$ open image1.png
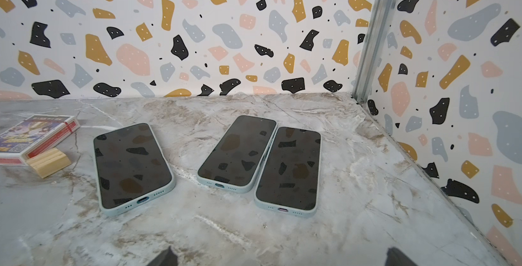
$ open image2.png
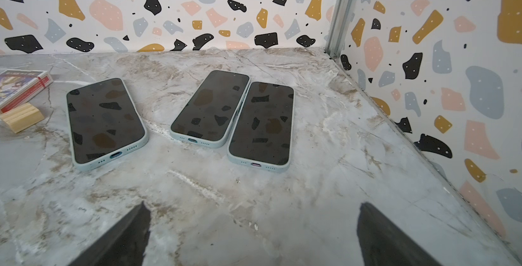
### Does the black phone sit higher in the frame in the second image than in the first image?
yes

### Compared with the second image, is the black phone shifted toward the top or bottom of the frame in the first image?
bottom

